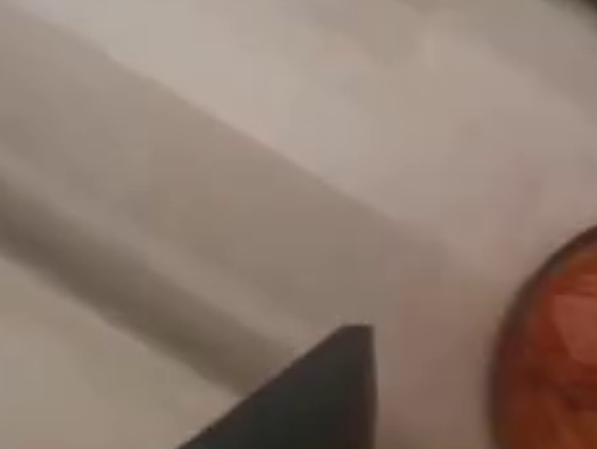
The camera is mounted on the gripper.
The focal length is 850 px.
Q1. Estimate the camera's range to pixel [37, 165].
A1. About 0.317 metres

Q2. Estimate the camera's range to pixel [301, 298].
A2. About 0.299 metres

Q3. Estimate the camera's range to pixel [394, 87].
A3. About 0.290 metres

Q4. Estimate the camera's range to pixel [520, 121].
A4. About 0.281 metres

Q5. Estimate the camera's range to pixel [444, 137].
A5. About 0.287 metres

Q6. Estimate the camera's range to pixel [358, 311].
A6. About 0.295 metres

